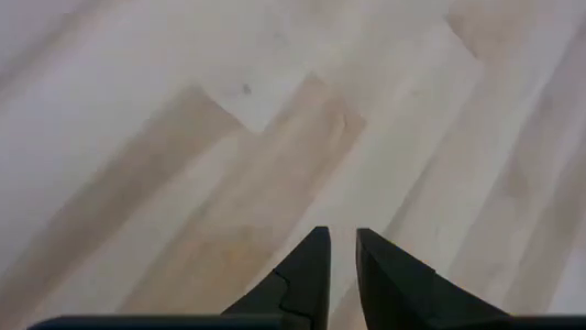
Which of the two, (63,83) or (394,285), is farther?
(63,83)

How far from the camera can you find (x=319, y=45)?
0.202 m

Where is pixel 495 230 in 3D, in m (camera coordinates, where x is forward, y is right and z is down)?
(0.216, 0.128, 0.041)

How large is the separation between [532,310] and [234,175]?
0.205 metres

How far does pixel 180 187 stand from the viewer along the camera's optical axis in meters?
0.170

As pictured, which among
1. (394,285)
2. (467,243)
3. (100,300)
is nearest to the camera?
(394,285)

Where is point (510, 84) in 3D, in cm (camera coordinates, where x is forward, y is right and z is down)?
(23.8, 15.0, -5.6)

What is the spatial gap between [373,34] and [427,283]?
0.178 meters

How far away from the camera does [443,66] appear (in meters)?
0.224

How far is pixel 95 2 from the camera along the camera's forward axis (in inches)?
6.79

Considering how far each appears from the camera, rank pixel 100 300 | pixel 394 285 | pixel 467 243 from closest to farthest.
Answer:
pixel 394 285 < pixel 100 300 < pixel 467 243

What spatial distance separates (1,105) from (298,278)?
0.515 feet

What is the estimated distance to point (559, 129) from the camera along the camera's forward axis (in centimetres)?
24.5

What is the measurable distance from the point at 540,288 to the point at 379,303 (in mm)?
204

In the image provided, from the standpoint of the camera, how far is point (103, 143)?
0.164 m

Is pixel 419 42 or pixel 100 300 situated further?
pixel 419 42

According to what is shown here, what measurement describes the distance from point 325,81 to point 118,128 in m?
0.107

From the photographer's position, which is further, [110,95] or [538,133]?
[538,133]

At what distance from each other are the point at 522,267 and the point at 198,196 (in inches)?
8.04

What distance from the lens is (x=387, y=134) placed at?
0.672 feet

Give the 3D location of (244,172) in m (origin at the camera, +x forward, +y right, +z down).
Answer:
(0.179, -0.024, 0.004)

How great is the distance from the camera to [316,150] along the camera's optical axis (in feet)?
0.627

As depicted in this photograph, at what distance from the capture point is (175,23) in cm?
18.1
